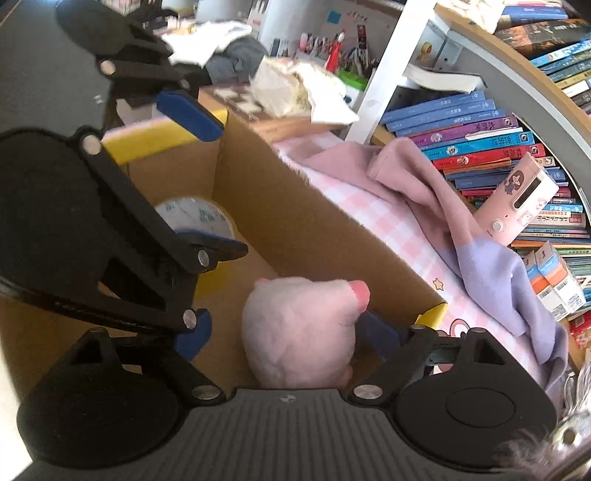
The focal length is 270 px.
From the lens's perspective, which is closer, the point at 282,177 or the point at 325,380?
the point at 325,380

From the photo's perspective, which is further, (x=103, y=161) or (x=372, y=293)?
(x=372, y=293)

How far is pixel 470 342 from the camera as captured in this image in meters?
0.07

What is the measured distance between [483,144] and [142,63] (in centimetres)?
51.7

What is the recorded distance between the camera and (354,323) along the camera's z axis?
0.511ft

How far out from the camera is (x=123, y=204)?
0.239ft

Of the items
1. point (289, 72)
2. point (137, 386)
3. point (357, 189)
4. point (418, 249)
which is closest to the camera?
point (137, 386)

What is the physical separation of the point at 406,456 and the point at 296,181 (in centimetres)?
18.5

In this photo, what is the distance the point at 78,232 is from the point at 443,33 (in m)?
0.72

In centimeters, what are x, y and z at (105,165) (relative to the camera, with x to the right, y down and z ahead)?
(-5.5, -2.5, 6.9)

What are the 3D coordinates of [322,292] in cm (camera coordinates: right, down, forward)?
(2.0, 2.6, 15.5)

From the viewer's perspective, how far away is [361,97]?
1.640 feet

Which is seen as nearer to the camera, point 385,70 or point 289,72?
point 289,72

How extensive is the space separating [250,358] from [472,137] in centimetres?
50.0

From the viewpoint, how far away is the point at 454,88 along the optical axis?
344 mm

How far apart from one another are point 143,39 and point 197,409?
0.16 meters

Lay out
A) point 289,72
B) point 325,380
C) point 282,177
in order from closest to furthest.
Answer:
point 325,380 → point 282,177 → point 289,72

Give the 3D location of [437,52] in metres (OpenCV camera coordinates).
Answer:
(0.363, -0.467, 0.467)

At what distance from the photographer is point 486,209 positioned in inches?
14.51

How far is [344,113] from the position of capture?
13.87 inches

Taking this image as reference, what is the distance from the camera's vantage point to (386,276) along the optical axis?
17.2 centimetres

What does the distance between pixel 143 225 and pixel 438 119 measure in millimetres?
531

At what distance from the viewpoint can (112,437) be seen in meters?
0.04
